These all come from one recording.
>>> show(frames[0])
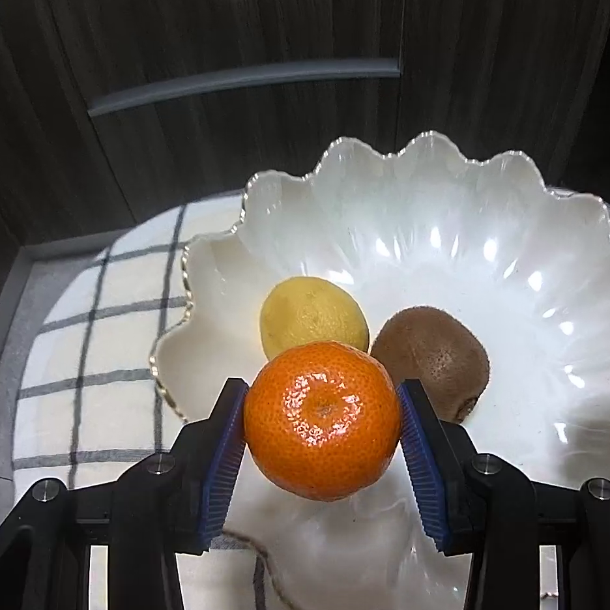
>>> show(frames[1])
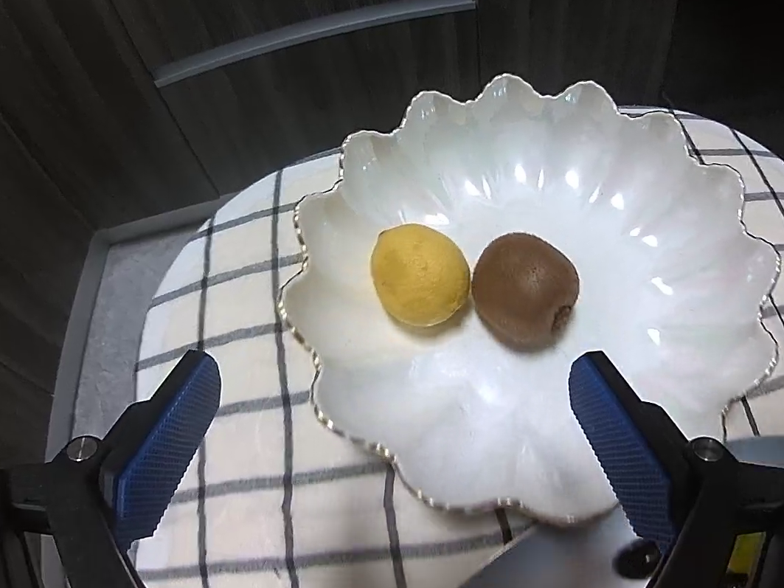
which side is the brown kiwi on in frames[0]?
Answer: right
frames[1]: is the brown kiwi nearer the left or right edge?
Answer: right
